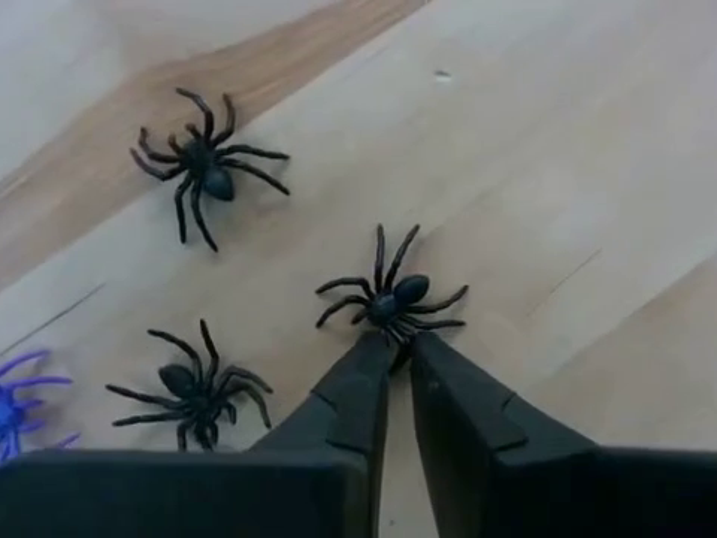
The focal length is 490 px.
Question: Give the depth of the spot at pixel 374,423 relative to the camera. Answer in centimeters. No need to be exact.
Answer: 7 cm

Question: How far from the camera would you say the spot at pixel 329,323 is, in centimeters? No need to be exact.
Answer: 11 cm

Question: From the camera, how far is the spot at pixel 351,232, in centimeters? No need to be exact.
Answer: 11 cm

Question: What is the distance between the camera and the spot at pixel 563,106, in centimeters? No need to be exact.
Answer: 11 cm

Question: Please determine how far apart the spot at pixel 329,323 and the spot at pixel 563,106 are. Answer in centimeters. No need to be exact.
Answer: 7 cm

